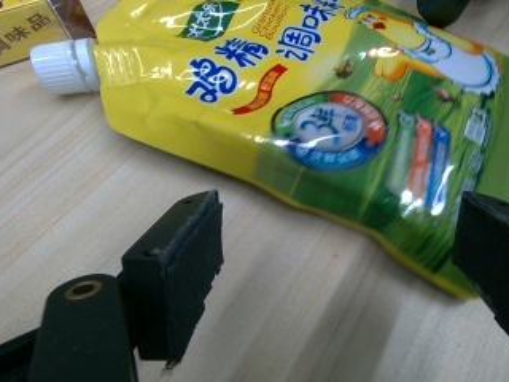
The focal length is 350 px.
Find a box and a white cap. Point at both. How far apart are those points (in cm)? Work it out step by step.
Box: at (15, 24), depth ≈ 14.3 cm
White cap: at (64, 61), depth ≈ 13.5 cm
Difference in the image plane ≈ 3.2 cm
Depth difference = 14.3 − 13.5 = 0.8 cm
Total distance = √(difference in the image plane² + depth difference²) = √(3.2² + 0.8²) = 3.3 cm
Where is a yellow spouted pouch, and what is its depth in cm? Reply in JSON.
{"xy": [322, 97], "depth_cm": 13.3}
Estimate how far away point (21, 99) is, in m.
0.15
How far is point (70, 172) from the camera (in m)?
0.13
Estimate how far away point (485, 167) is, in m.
0.13
